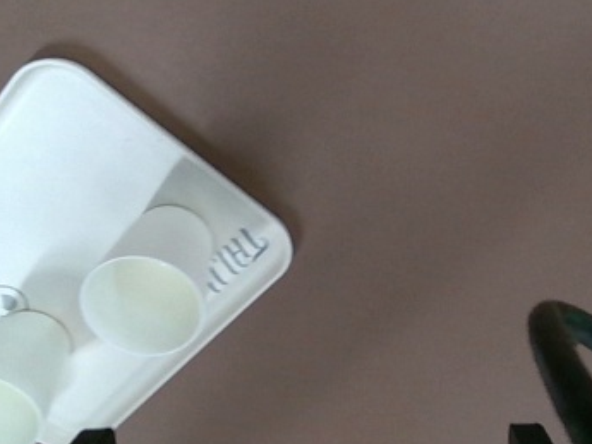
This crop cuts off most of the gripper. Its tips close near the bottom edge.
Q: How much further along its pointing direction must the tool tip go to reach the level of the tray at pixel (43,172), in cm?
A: Approx. 29.5 cm
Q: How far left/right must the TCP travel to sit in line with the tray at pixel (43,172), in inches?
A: 7.8 in left
